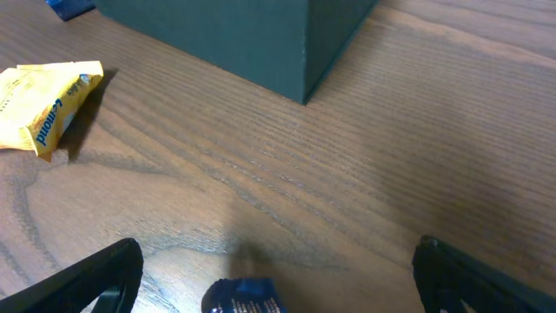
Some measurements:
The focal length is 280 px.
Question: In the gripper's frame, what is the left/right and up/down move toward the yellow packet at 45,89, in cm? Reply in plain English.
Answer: Move 14.5 centimetres to the left and 3.6 centimetres up to align with the yellow packet at 45,89.

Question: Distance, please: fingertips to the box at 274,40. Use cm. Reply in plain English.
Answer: roughly 11.1 centimetres

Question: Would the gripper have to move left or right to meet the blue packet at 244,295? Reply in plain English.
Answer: Looks like left.

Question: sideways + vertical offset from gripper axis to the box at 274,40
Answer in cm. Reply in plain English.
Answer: In gripper coordinates, pointing the fingers straight at the box at 274,40 calls for a shift of 0.1 centimetres to the left and 6.5 centimetres up.

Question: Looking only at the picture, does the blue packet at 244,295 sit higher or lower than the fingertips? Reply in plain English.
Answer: In the picture, the blue packet at 244,295 appears lower than the fingertips.

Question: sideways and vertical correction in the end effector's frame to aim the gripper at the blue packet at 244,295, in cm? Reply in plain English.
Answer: Aligning the claw with the blue packet at 244,295 in the gripper frame takes 1.3 centimetres to the left and 3.2 centimetres down.

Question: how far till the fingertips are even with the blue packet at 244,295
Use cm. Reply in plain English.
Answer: About 1.2 centimetres.

